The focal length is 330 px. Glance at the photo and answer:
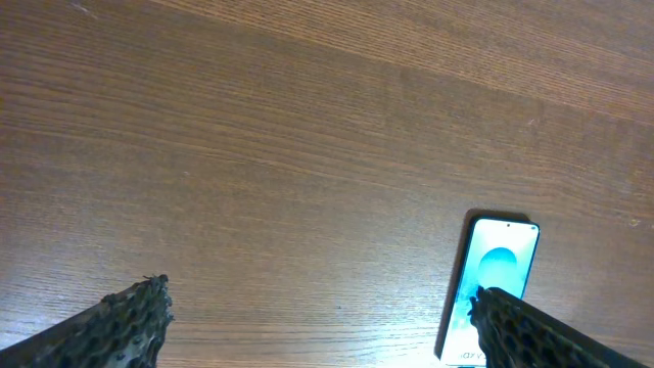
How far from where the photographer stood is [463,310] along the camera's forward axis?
32.8 centimetres

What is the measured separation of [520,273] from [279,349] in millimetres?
247

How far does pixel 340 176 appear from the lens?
286 millimetres

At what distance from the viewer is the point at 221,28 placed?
247 millimetres

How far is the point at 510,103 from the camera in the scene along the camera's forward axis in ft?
1.006

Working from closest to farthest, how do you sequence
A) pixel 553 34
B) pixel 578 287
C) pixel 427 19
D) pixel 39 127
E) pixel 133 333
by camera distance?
1. pixel 133 333
2. pixel 39 127
3. pixel 427 19
4. pixel 553 34
5. pixel 578 287

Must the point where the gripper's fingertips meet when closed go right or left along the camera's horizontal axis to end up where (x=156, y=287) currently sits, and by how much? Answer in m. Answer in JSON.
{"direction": "left", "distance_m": 0.046}

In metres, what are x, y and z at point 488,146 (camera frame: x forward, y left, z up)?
(0.310, -0.151, 0.036)

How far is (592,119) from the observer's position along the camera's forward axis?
0.328 m

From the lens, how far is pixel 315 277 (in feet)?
0.974

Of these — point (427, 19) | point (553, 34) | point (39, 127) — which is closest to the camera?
point (39, 127)

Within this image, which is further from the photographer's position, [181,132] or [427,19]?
[427,19]

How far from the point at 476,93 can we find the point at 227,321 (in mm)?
300

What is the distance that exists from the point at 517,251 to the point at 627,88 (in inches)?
7.85

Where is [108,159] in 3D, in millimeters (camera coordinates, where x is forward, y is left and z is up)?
(247, 164, 19)

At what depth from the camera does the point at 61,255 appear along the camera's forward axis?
9.90 inches

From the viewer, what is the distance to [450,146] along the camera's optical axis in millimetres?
301

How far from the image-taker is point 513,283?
0.332 m

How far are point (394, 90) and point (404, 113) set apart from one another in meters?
0.022

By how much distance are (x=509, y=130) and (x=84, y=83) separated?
0.355 meters

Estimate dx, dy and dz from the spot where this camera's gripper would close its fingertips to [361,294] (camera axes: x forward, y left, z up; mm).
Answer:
(214, -32, -69)

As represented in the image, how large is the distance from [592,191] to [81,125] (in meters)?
0.471

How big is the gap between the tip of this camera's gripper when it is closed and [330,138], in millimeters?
197

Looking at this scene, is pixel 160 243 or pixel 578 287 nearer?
pixel 160 243

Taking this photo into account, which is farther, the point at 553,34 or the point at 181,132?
the point at 553,34

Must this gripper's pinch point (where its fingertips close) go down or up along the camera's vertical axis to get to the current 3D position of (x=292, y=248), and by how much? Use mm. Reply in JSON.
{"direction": "down", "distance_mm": 22}

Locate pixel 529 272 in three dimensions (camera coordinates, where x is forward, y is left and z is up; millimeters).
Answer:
(345, -212, -92)
